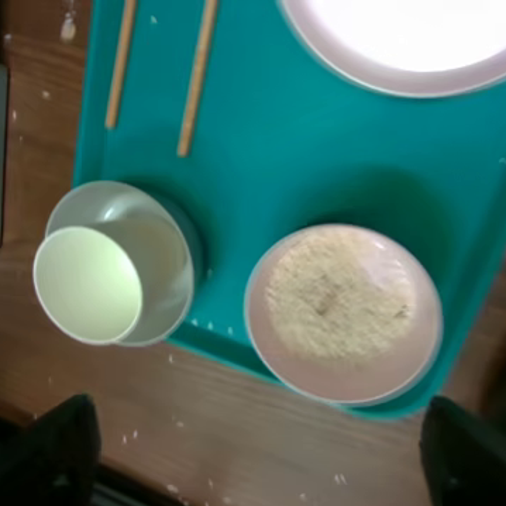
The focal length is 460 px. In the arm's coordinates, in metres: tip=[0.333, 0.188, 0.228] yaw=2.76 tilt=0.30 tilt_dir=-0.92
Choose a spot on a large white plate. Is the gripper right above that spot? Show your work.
Large white plate: at (417, 48)
Where the gripper would land: (344, 225)
Error right in the picture ≈ 0.034 m
Error up in the picture ≈ 0.102 m
Picture right, in the arm's axes = (cos(yaw), sin(yaw)) = (cos(2.76), sin(2.76)) = (-0.928, 0.372)
Picture up, in the arm's axes = (-sin(yaw), cos(yaw)) = (-0.372, -0.928)
Move = error right · picture right + error up · picture up = 0.034 · (-0.928, 0.372) + 0.102 · (-0.372, -0.928) = (-0.069, -0.082) m
Goal = tip + move = (0.333, 0.188) + (-0.069, -0.082) = (0.264, 0.106) m
Distance to move = √((-0.069)² + (-0.082)²) = 0.107 m
Lined up (within 0.02 m)? 0.107 ≥ 0.02, so no
